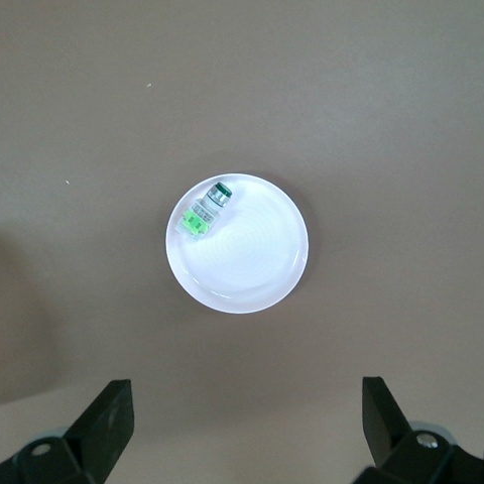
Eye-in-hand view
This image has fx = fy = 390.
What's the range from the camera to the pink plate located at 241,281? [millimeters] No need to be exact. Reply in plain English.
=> It's 526 mm away.
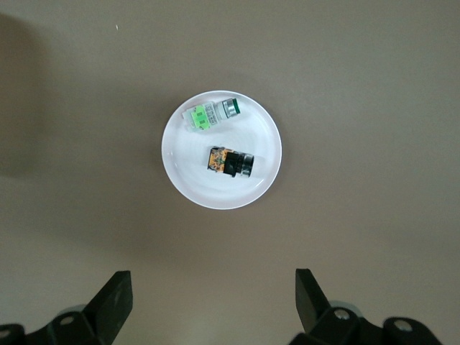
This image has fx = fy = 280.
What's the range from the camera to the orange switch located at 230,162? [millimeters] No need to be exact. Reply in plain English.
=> It's 416 mm away.
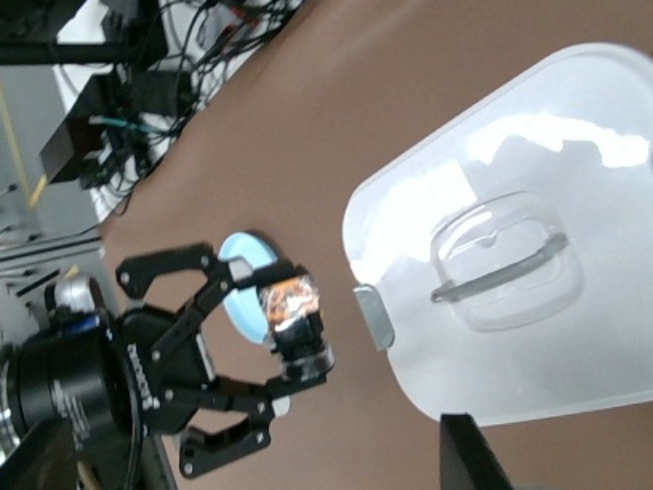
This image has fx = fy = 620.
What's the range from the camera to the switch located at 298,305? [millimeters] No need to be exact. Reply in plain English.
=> It's 403 mm away.
